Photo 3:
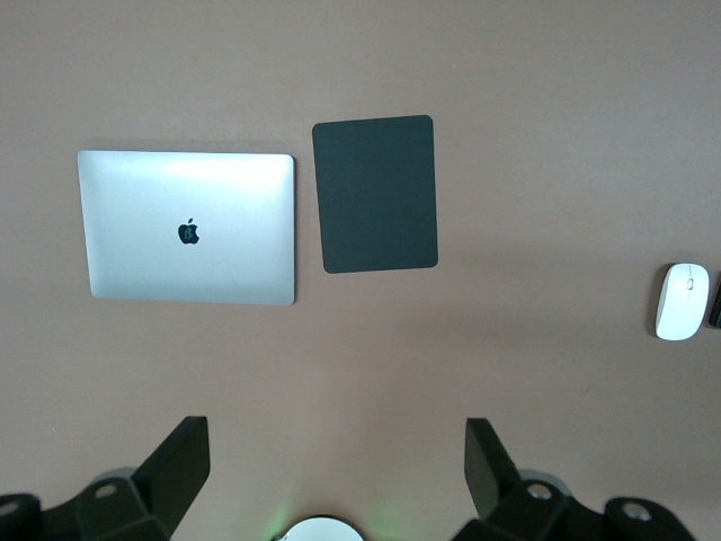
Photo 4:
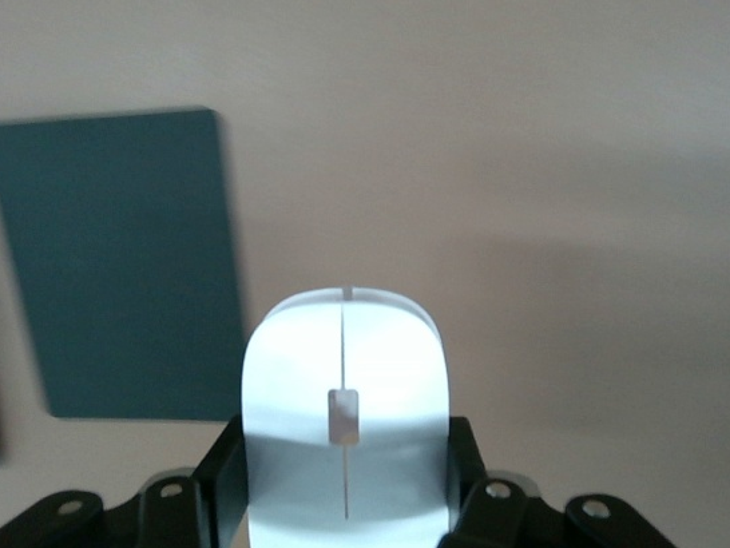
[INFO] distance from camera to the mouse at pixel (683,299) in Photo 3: 60 centimetres
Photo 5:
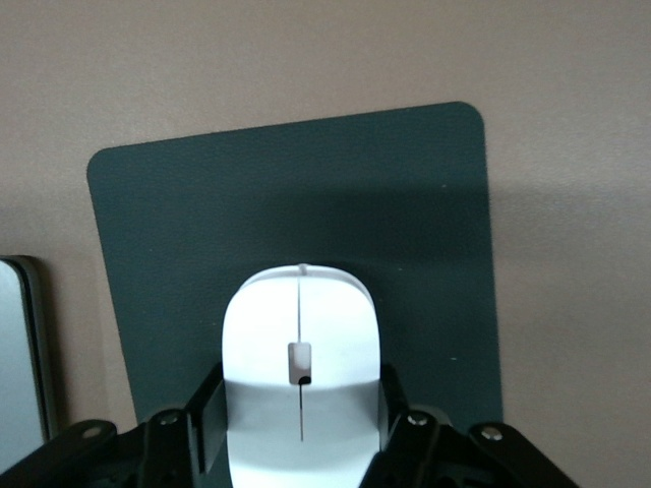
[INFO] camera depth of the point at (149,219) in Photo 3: 62 centimetres
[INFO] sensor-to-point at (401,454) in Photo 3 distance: 69 centimetres
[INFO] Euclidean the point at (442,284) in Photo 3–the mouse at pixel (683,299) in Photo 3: 33 centimetres
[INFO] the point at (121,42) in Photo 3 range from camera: 58 centimetres
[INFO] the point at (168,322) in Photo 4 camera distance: 35 centimetres
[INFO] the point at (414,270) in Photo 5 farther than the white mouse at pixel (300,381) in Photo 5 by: 3 centimetres
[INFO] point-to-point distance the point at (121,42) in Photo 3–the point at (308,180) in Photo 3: 31 centimetres
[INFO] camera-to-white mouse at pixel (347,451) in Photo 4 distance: 14 centimetres
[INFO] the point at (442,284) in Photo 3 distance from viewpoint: 63 centimetres
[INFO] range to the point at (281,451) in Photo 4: 14 centimetres
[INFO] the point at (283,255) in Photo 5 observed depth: 17 centimetres
